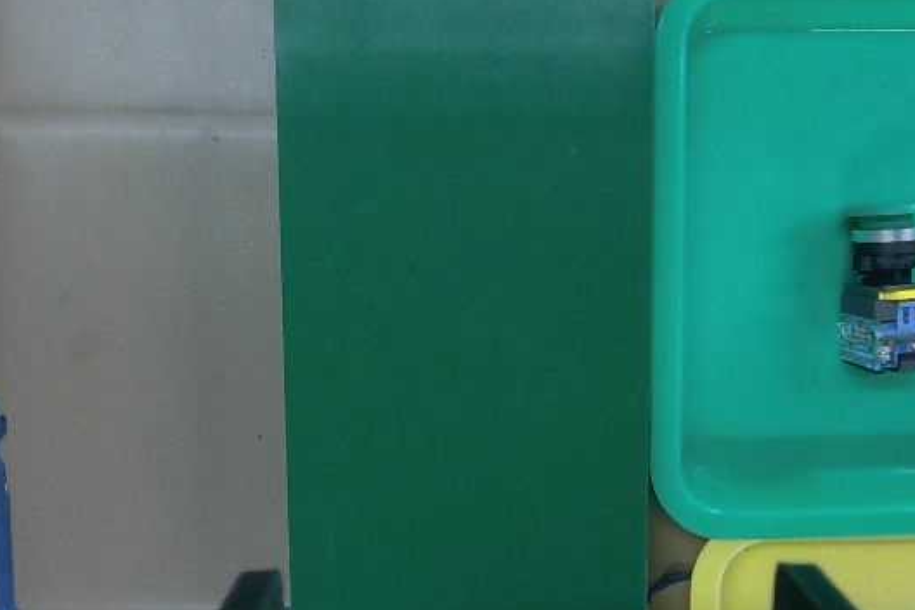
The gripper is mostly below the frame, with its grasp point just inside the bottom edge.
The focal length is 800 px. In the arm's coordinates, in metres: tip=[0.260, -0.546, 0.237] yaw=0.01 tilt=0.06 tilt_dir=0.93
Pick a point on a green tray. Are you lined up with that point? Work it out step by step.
Green tray: pixel (829, 89)
Where the gripper would land: (482, 420)
Offset right in the picture ~ 0.173 m
Offset up in the picture ~ 0.145 m
Picture right, in the arm's axes = (cos(yaw), sin(yaw)) = (cos(0.01), sin(0.01)) = (1.000, 0.010)
Picture up, in the arm's axes = (-sin(yaw), cos(yaw)) = (-0.010, 1.000)
Move = offset right * picture right + offset up * picture up = 0.173 * (1.000, 0.010) + 0.145 * (-0.010, 1.000) = (0.172, 0.147) m
Goal = tip + move = (0.260, -0.546) + (0.172, 0.147) = (0.432, -0.399) m
Distance to move = sqrt(0.172**2 + 0.147**2) = 0.226 m
Lined up (within 0.02 m)? 0.226 >= 0.02, so no
